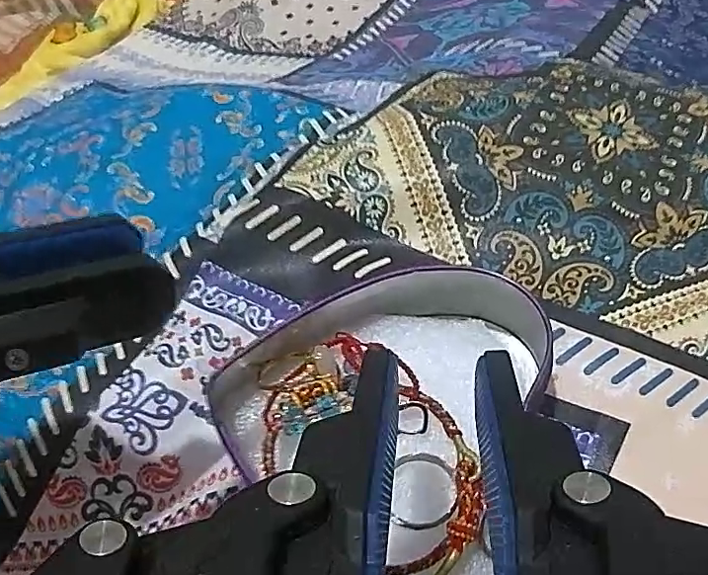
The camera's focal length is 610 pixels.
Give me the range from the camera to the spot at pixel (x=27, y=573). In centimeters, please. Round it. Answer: 19 centimetres
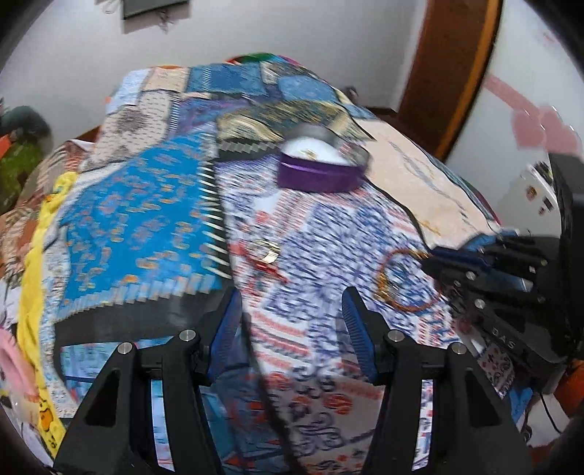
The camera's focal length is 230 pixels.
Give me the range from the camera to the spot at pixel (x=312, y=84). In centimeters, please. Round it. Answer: 64 centimetres
